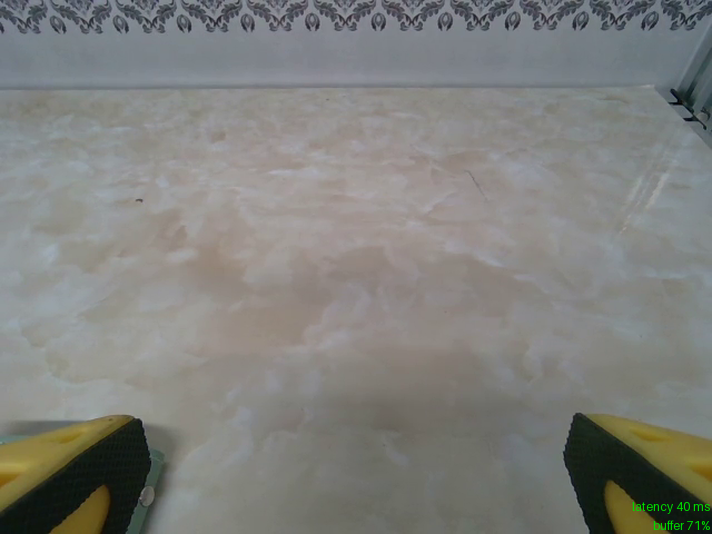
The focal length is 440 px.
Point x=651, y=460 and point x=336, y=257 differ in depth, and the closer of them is point x=651, y=460.
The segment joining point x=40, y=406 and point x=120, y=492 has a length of fourteen centimetres.
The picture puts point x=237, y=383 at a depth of twenty centimetres.
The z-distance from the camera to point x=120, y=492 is eight centimetres.
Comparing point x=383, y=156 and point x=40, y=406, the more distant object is point x=383, y=156.
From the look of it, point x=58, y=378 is twenty centimetres from the camera.
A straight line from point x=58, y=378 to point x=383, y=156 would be twenty-four centimetres long.
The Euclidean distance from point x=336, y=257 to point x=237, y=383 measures nine centimetres.
